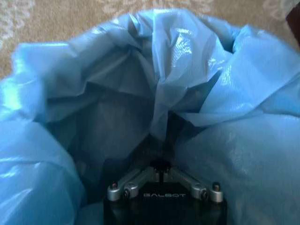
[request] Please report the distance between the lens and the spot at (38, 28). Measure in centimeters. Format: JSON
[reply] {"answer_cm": 43.3}
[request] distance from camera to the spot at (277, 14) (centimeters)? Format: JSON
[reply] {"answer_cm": 53.7}
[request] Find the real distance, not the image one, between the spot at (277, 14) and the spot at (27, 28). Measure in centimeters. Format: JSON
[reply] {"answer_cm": 80.8}
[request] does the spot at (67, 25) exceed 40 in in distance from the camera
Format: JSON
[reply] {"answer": false}
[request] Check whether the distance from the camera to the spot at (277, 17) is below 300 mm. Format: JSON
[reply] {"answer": false}
